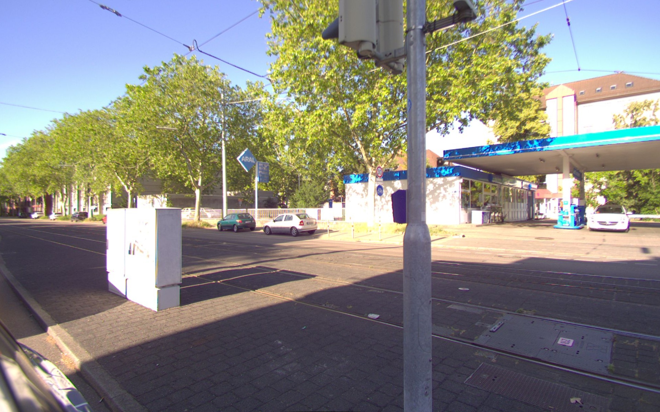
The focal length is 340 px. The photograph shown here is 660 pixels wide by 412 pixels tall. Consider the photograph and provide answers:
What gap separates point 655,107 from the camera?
137 feet

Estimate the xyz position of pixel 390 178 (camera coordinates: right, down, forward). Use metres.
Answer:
(4.98, -1.93, 26.05)

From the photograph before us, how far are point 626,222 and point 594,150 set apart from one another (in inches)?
171

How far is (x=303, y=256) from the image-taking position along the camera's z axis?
33.5 feet

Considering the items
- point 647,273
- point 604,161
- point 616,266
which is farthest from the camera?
point 604,161

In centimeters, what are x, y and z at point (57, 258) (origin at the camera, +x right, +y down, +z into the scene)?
(-825, 160, 1060)

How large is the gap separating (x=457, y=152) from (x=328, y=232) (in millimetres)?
9993

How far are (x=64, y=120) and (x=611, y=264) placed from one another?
207 ft

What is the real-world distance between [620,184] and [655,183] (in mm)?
3135

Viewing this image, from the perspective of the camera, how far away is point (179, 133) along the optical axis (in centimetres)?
3050

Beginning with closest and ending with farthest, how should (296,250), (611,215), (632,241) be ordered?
1. (296,250)
2. (632,241)
3. (611,215)

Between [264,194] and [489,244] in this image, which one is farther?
[264,194]

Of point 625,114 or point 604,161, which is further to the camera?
point 625,114

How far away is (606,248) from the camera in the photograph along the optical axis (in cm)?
1245

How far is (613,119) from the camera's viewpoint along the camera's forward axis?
45915mm

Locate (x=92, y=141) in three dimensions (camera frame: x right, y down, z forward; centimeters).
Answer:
(-2534, -674, 3745)

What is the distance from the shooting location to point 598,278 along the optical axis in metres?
6.70

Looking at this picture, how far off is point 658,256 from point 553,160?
15.1m

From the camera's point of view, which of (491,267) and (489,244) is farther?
(489,244)

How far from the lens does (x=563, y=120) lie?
162ft

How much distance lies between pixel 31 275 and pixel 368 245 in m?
11.3

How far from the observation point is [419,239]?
1747 cm

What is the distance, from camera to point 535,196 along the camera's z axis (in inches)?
1630
